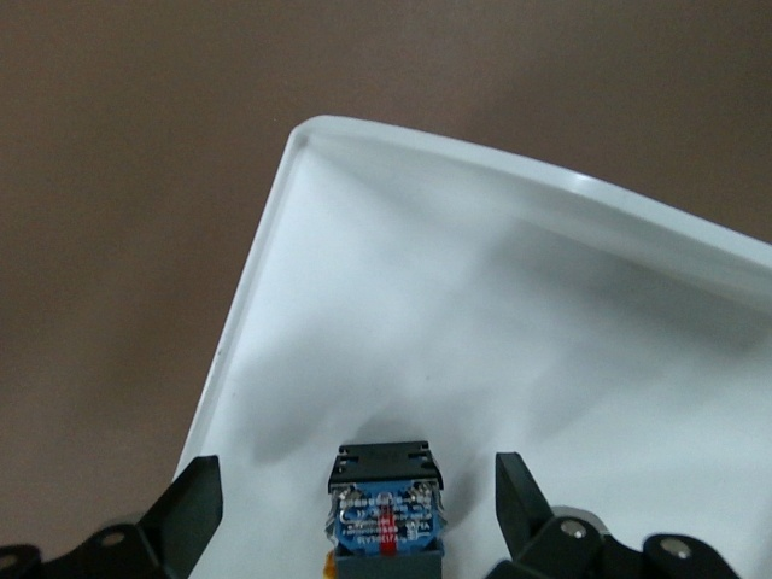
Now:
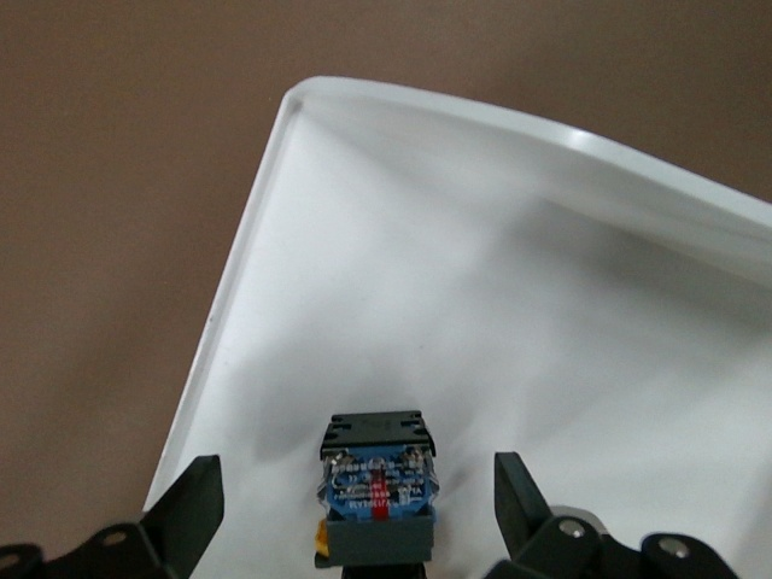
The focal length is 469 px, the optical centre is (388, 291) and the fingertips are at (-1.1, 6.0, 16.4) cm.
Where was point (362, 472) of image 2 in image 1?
[370, 507]
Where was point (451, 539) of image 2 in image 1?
[459, 569]
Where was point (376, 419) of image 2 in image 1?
[384, 450]
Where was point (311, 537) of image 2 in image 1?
[319, 567]
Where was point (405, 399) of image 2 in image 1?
[412, 429]
